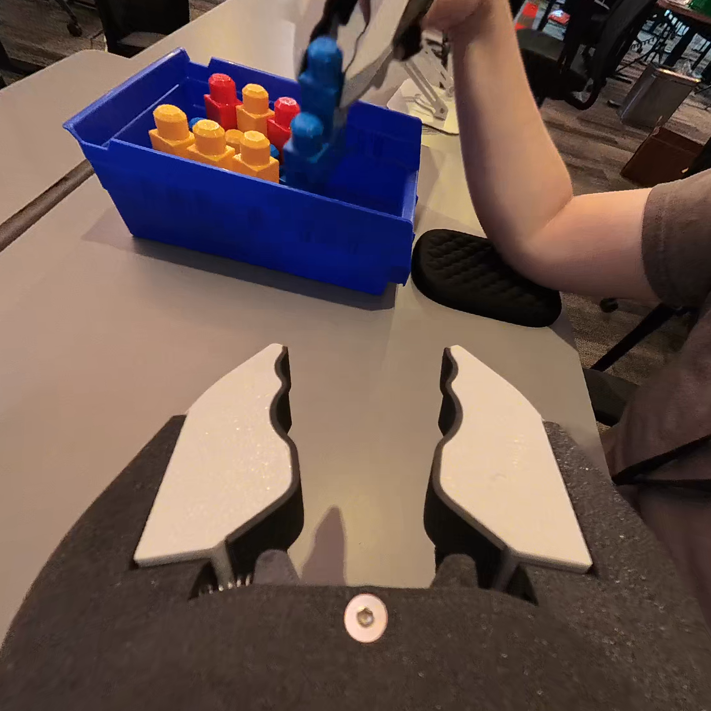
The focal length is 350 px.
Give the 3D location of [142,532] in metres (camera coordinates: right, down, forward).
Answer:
(-0.038, 0.032, 0.064)

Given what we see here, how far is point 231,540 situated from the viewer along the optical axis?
62 mm

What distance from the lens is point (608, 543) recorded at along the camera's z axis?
0.060 meters

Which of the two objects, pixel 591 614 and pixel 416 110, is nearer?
pixel 591 614

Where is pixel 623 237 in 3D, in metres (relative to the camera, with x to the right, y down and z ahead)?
(0.255, -0.111, 0.330)

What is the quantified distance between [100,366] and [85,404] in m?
0.034

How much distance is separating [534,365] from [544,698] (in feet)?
1.222

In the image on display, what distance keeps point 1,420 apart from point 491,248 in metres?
0.492

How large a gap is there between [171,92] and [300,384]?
0.355m

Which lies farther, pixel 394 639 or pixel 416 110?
pixel 416 110

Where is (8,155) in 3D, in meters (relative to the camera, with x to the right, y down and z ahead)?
(-0.377, -0.217, 0.414)

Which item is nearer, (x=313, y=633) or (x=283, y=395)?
(x=313, y=633)

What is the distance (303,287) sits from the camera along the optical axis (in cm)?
37.7

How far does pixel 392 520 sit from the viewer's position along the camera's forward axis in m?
0.254

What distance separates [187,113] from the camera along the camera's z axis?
44.0 cm

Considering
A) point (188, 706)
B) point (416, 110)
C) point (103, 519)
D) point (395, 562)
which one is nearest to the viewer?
point (188, 706)

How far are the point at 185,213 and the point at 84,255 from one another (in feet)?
0.351

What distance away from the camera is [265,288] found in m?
0.367

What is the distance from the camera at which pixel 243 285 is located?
0.364 m

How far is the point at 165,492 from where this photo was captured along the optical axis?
0.071 meters

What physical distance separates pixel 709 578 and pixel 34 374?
20.13 inches

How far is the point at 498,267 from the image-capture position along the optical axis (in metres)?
0.426

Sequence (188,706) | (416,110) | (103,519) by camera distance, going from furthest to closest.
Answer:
(416,110) → (103,519) → (188,706)
